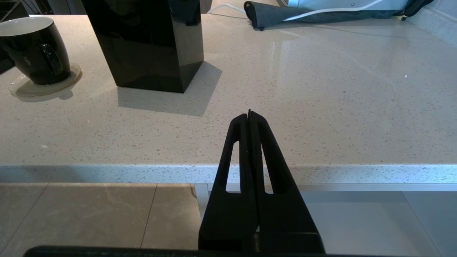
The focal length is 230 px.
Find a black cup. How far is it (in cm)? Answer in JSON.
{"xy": [34, 50], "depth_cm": 37.0}
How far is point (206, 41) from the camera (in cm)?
55.8
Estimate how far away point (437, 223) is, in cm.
114.1
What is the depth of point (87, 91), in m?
0.405
